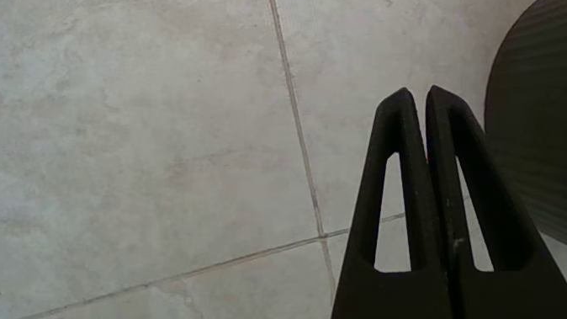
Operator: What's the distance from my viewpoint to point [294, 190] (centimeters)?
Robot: 35.2 centimeters
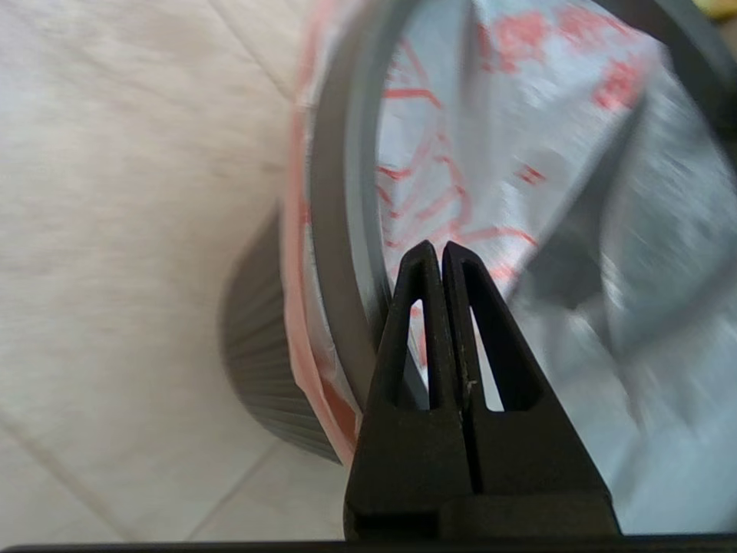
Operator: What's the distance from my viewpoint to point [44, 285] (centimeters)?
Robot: 32.8 centimeters
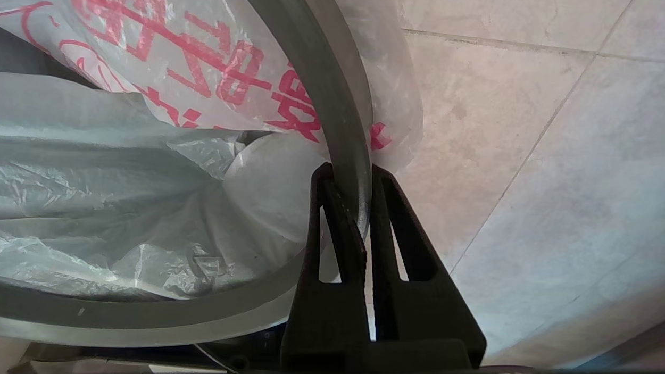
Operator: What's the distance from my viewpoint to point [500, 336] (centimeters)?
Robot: 85.6 centimeters
